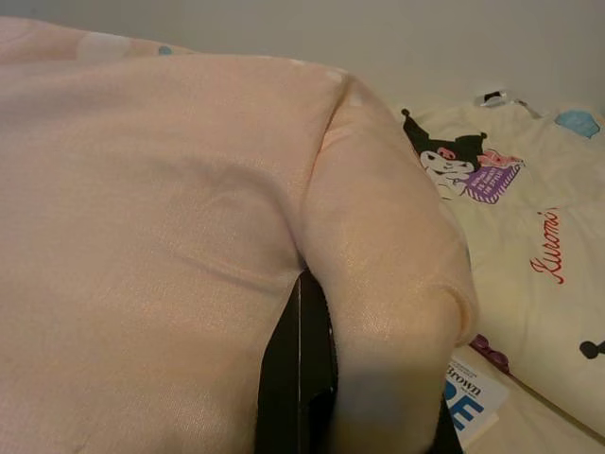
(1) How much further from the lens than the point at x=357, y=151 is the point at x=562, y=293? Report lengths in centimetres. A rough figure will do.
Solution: Depth difference is 36 cm.
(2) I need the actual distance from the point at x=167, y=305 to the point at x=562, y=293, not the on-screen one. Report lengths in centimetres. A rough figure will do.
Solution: Roughly 52 cm in a straight line.
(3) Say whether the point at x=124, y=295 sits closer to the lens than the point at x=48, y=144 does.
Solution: Yes.
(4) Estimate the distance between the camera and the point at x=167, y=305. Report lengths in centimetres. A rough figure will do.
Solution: About 10 cm from the camera.
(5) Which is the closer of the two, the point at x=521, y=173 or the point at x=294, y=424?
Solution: Pretty sure it's the point at x=294, y=424.
